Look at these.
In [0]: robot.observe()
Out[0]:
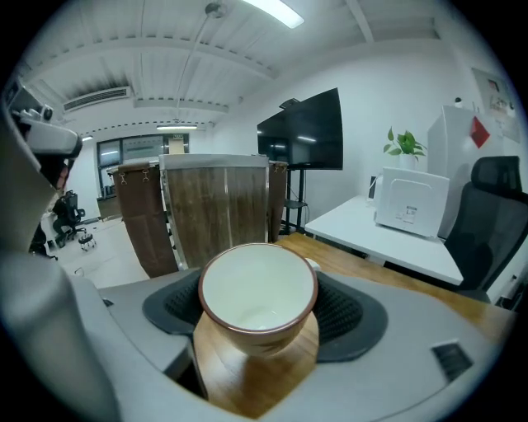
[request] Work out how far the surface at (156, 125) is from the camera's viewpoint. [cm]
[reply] 292.7 centimeters
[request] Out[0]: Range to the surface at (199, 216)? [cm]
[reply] 72.5 centimeters
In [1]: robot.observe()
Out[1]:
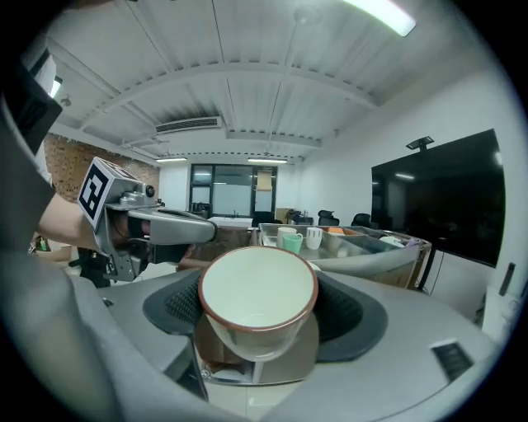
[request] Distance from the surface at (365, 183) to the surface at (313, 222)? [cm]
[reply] 186.9 centimeters
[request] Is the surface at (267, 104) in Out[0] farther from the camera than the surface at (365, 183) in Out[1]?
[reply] yes
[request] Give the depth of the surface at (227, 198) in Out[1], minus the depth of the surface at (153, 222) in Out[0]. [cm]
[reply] 413.1 centimeters
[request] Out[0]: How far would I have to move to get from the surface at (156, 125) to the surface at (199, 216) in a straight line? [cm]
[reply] 476.2 centimeters
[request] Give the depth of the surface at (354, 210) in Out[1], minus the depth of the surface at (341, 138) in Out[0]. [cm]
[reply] 103.9 centimeters
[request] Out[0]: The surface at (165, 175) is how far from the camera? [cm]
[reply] 54.8 centimeters
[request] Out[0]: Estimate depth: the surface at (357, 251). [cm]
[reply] 36.1 centimeters
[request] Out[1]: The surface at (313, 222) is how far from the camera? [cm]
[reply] 329.9 centimeters
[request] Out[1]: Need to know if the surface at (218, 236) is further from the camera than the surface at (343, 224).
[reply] no
